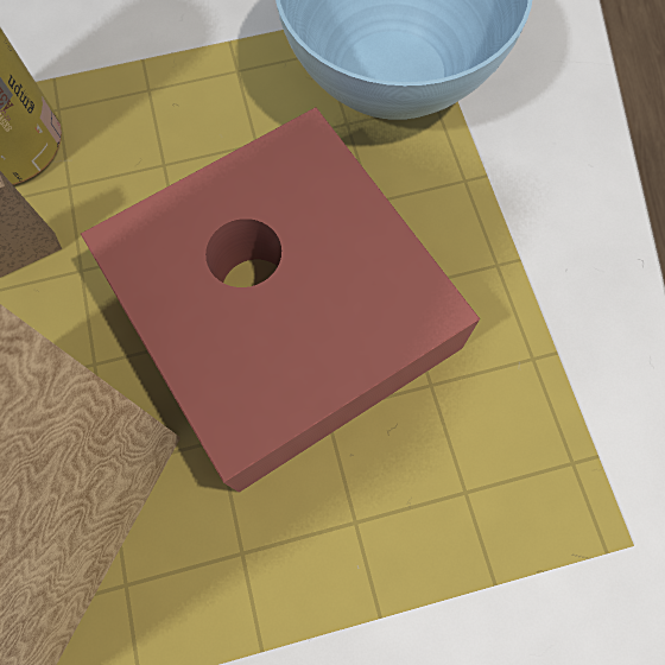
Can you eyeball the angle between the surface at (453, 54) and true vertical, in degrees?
42°

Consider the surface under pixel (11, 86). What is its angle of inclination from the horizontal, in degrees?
90°

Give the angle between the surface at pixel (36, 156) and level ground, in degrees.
90°

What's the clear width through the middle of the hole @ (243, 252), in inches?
1.2 inches

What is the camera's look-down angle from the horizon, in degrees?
71°

